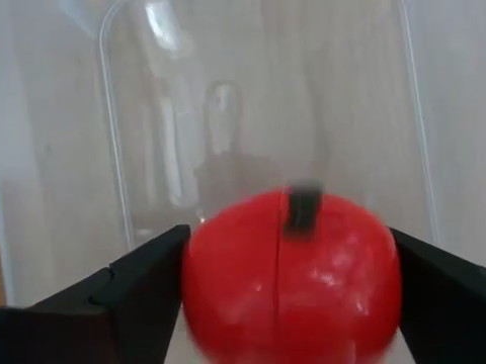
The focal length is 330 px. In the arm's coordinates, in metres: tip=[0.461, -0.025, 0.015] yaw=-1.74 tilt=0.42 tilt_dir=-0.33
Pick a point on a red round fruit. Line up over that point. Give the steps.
Red round fruit: at (292, 273)
Spot straight below the gripper: (284, 242)
Error right in the image ~ -0.005 m (measured in the arm's xy plane; from this camera angle, the point appears right of the landing spot)
Error up in the image ~ -0.003 m
Image right, in the arm's axes = (cos(yaw), sin(yaw)) = (cos(-1.74), sin(-1.74)) = (-0.168, -0.986)
Image up, in the arm's axes = (-sin(yaw), cos(yaw)) = (0.986, -0.168)
Move = error right * image right + error up * image up = -0.005 * (-0.168, -0.986) + (-0.003) * (0.986, -0.168) = (-0.002, 0.005) m
New position = tip + move = (0.461, -0.025) + (-0.002, 0.005) = (0.459, -0.020) m
Distance to move = sqrt((-0.002)**2 + 0.005**2) = 0.005 m
Lined up before moving (within 0.02 m)? 0.005 < 0.02, so yes
